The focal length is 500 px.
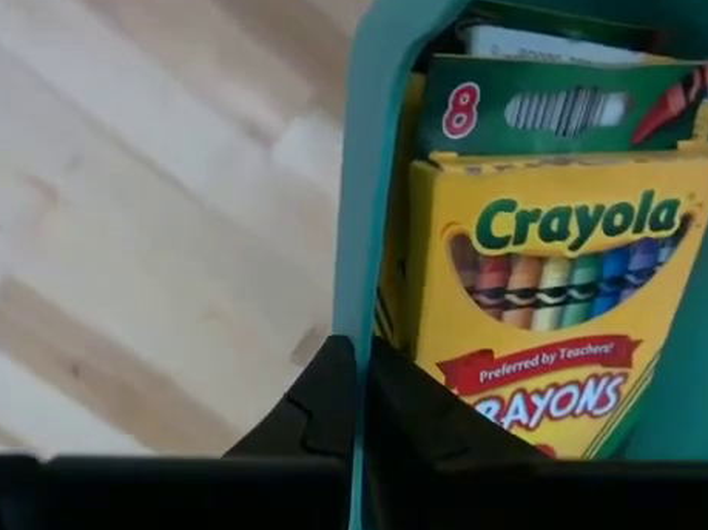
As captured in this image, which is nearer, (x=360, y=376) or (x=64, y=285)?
(x=360, y=376)

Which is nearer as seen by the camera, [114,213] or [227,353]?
[114,213]

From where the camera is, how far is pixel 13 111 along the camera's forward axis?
25.0cm

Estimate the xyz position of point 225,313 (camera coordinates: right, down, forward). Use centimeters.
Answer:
(-7.4, 2.8, 28.4)

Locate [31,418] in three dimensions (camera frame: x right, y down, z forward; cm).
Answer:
(-18.1, 8.6, 26.4)

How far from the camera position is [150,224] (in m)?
0.271

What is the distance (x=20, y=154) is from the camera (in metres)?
0.253

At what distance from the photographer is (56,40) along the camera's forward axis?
0.253m

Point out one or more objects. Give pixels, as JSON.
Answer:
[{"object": "teal bin", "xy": [377, 176]}]

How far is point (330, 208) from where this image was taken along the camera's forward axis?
0.293 metres

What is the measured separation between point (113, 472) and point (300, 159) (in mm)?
264

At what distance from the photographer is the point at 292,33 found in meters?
0.280

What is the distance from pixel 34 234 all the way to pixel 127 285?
56mm

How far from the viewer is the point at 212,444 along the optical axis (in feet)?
0.945

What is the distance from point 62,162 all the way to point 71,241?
0.140 feet

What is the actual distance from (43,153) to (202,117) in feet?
0.286

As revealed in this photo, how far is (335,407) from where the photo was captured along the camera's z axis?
72 mm

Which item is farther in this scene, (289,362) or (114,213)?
(289,362)
